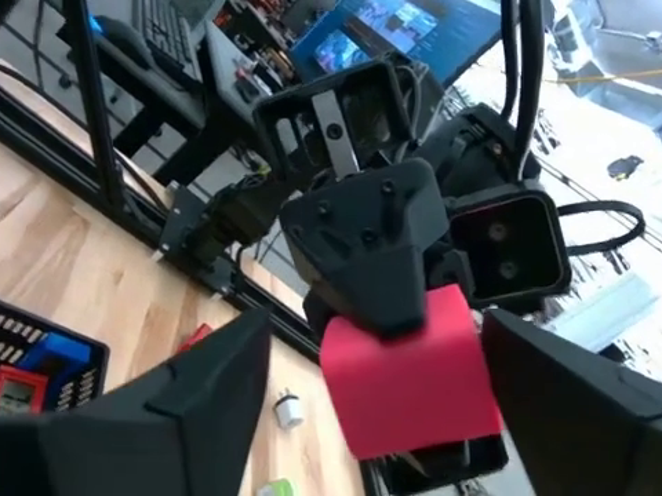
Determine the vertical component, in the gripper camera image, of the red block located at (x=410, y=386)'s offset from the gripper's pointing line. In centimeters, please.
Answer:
Down 0.8 cm.
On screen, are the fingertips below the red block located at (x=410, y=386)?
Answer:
No.
